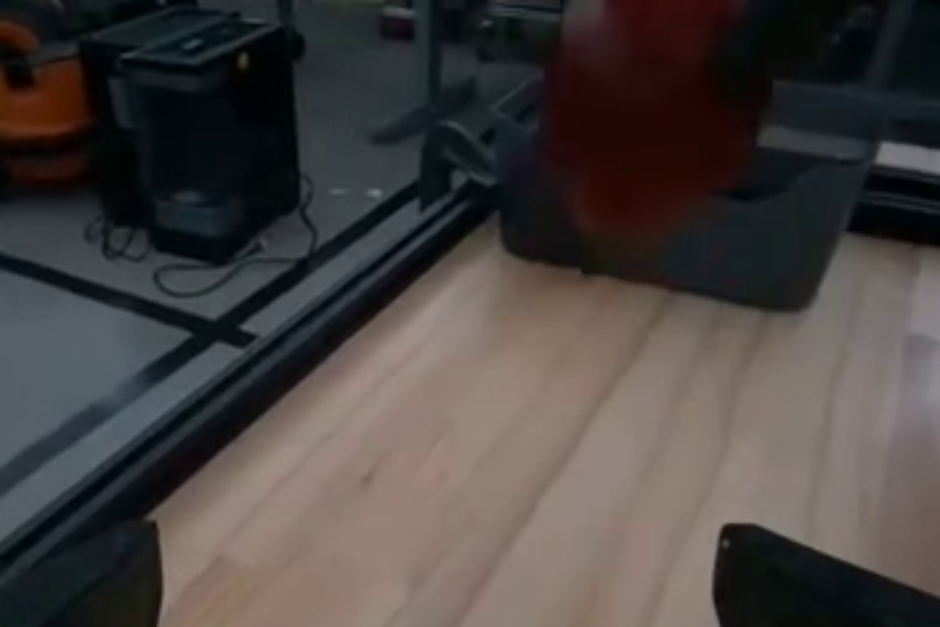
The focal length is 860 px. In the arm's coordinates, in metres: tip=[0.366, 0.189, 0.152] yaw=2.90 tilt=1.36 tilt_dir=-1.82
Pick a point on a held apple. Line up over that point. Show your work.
Held apple: pixel (649, 94)
Where the gripper would land: below the image
Error right in the image ~ 0.073 m
Error up in the image ~ 0.189 m
Image right, in the arm's axes = (cos(yaw), sin(yaw)) = (cos(2.90), sin(2.90)) = (-0.971, 0.239)
Image up, in the arm's axes = (-sin(yaw), cos(yaw)) = (-0.239, -0.971)
Move = error right * image right + error up * image up = 0.073 * (-0.971, 0.239) + 0.189 * (-0.239, -0.971) = (-0.116, -0.166) m
New position = tip + move = (0.366, 0.189) + (-0.116, -0.166) = (0.250, 0.023) m
Distance to move = sqrt((-0.116)**2 + (-0.166)**2) = 0.203 m
Lined up before the move (within 0.02 m)? 0.203 >= 0.02, so no
